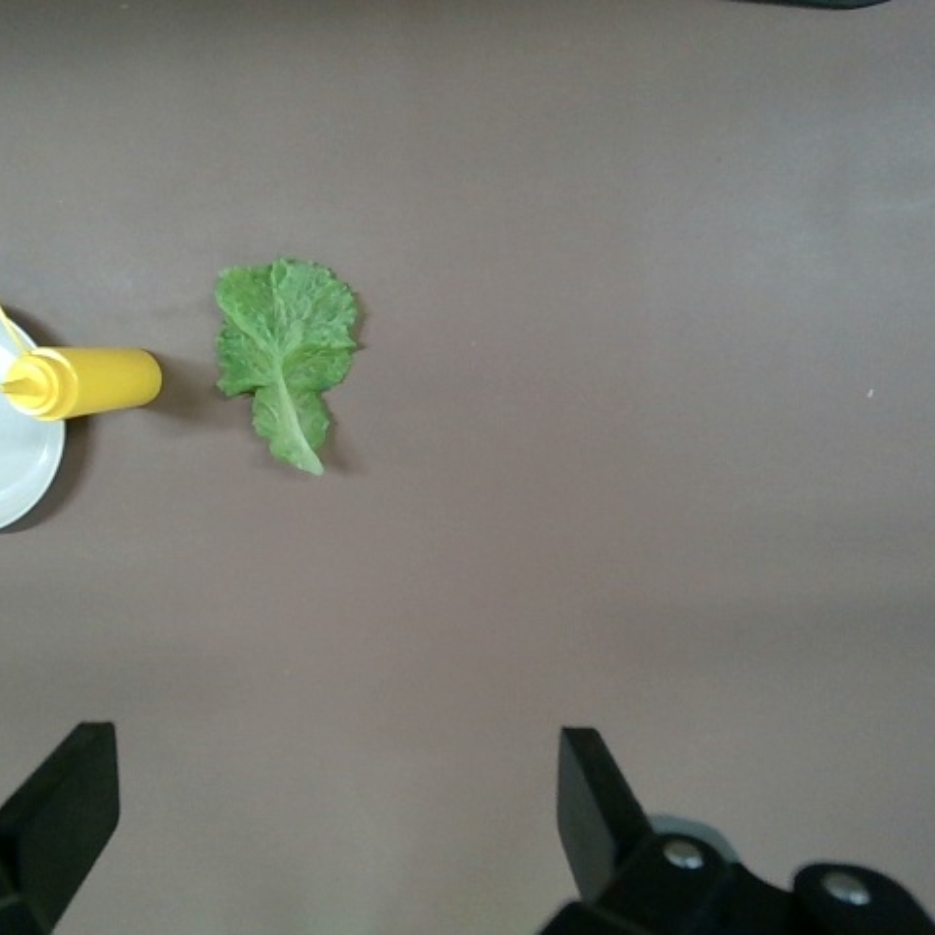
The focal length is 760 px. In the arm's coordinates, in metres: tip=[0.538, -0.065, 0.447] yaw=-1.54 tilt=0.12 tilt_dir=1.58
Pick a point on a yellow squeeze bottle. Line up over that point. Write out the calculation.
Yellow squeeze bottle: pixel (53, 384)
Spot straight below the gripper: (443, 482)
Offset right in the image: about -0.239 m
Offset up in the image: about 0.080 m
Image right, in the arm's axes = (cos(yaw), sin(yaw)) = (cos(-1.54), sin(-1.54)) = (0.031, -1.000)
Image up, in the arm's axes = (-sin(yaw), cos(yaw)) = (1.000, 0.031)
Move = offset right * image right + offset up * image up = -0.239 * (0.031, -1.000) + 0.080 * (1.000, 0.031) = (0.073, 0.241) m
Goal = tip + move = (0.538, -0.065) + (0.073, 0.241) = (0.611, 0.176) m
Distance to move = sqrt(0.073^2 + 0.241^2) = 0.252 m
Already lined up (within 0.02 m)? 0.252 >= 0.02, so no
